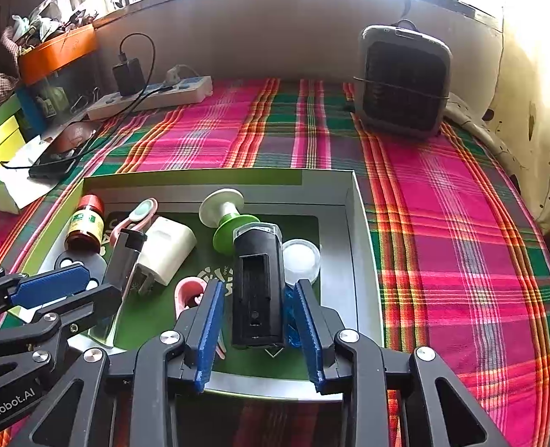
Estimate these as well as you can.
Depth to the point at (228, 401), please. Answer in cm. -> The point at (228, 401) lies at roughly 11.4 centimeters from the camera.
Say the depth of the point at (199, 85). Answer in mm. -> Relative to the camera, the point at (199, 85) sits at a depth of 366 millimeters.
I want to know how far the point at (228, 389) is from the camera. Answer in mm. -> Looking through the camera, the point at (228, 389) is about 117 millimeters away.
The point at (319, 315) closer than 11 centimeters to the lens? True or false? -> true
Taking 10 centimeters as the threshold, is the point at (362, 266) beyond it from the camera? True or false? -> true
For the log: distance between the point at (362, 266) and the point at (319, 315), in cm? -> The distance from the point at (362, 266) to the point at (319, 315) is 6.8 centimeters.
